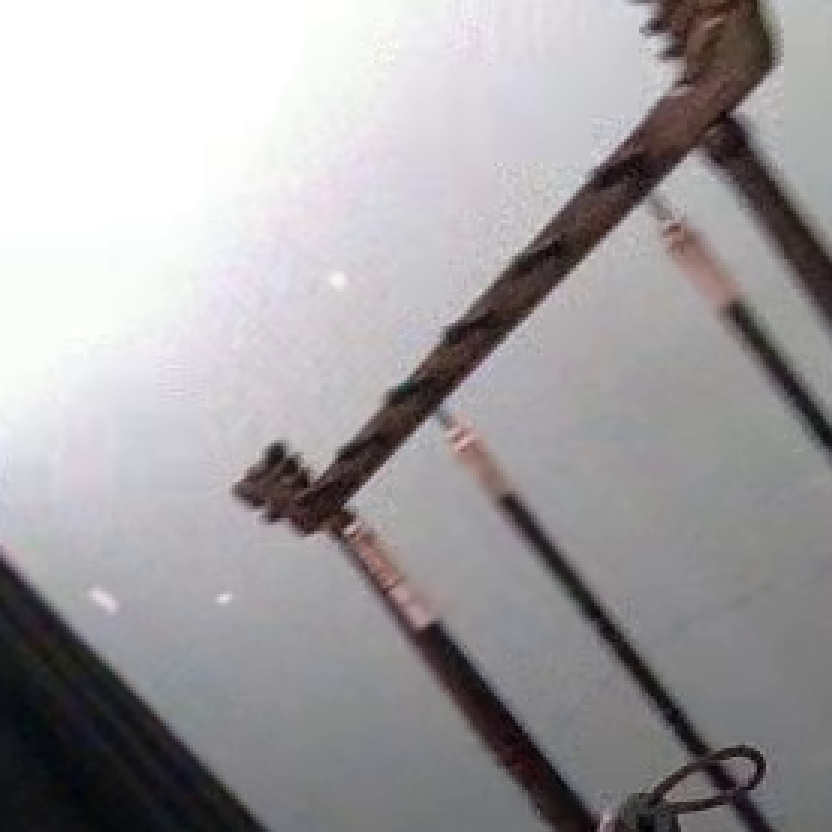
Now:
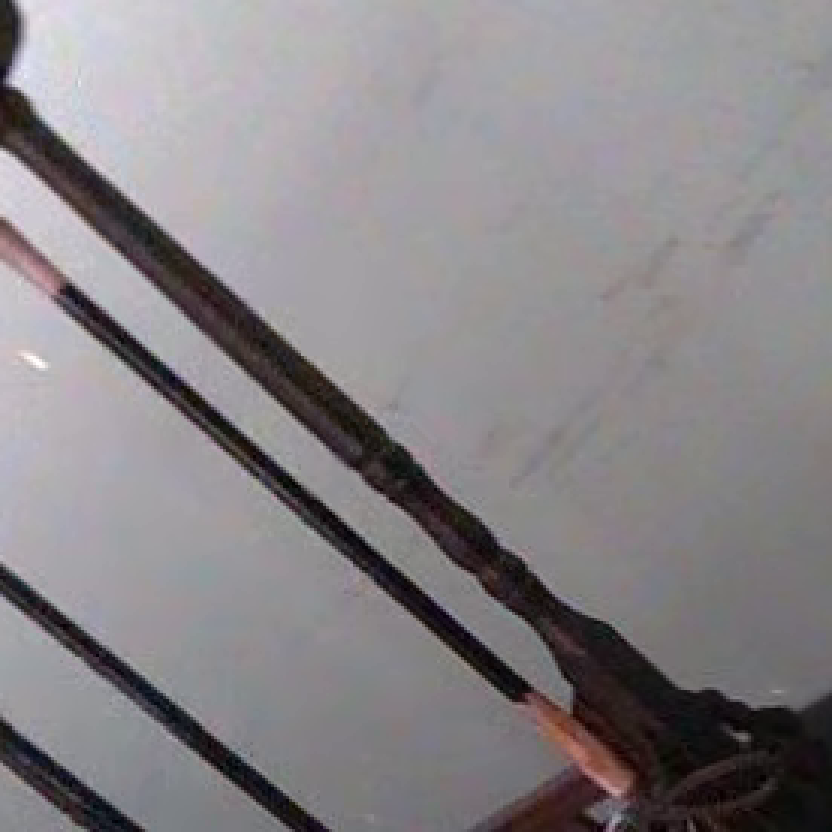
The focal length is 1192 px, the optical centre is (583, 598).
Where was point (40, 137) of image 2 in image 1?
[757, 165]
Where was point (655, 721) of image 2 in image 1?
out of view
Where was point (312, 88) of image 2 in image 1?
out of view
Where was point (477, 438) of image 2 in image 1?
out of view
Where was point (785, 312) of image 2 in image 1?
out of view
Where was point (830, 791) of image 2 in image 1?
out of view
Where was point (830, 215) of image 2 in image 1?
out of view
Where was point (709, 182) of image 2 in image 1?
out of view
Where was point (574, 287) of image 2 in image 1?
out of view
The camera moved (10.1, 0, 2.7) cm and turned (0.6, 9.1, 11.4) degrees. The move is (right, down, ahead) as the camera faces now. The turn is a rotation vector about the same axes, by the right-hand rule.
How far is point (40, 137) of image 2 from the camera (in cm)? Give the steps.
Same point in image 1: (757, 165)
Lens distortion: small
With the camera's turn undone = (757, 165) rotated by (-0.6, -9.1, -11.4) degrees = (481, 174)
Parallax in x = 481 − 40 = 441 px
Pixels from centre = 481 − 583 = -102 px
Depth = (focal length × move right − pixels from centre × move ahead) ÷ parallax = (1192 × 10.1 − (-102) × 2.7) ÷ 441 = (12039.2 − (-275.4)) ÷ 441 = 12314.6 ÷ 441 = 27.9 cm
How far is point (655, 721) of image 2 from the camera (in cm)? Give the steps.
Same point in image 1: out of view, so can't triangulate
Depth ≈ 31.2 cm
